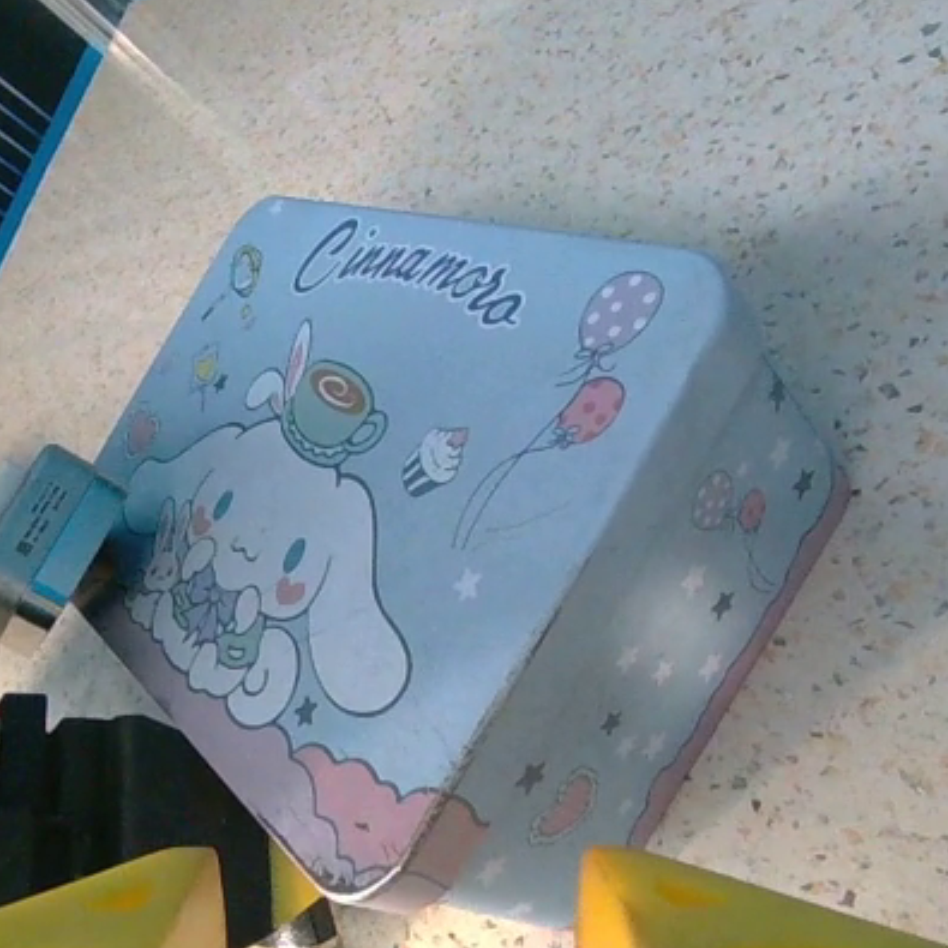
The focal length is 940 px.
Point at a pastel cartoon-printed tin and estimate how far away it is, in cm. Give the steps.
Location: (406, 514)
Edge pixels: (265, 824), (617, 240)
Span in the image = √((617 − 265)² + (824 − 240)²) = 682 px
Real span ≈ 12.8 cm
Depth = focal length × real span ÷ span in the image = 940 × 12.8 ÷ 682 = 17.6 cm
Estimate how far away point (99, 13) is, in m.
0.750
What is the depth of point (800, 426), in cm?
18.1
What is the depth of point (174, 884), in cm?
8.1
